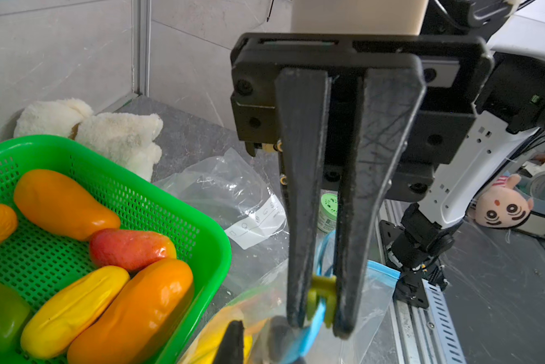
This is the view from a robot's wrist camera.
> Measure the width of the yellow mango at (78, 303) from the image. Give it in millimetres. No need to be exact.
About 52 mm.
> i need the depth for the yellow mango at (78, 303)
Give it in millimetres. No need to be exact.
About 316 mm.
